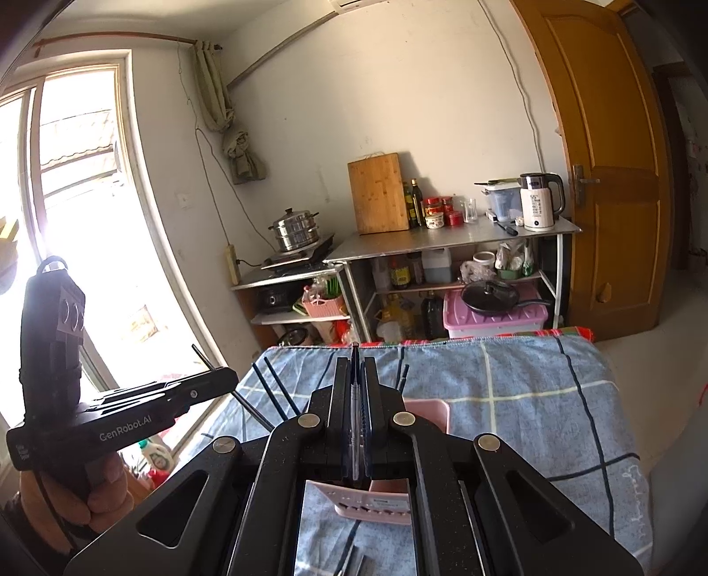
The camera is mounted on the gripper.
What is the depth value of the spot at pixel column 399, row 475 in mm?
64
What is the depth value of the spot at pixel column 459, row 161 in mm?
1280
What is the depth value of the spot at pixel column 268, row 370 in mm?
626
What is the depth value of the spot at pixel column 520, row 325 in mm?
1094
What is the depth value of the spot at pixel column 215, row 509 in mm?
42
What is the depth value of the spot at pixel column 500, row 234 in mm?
1012
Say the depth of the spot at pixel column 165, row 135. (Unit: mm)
1041
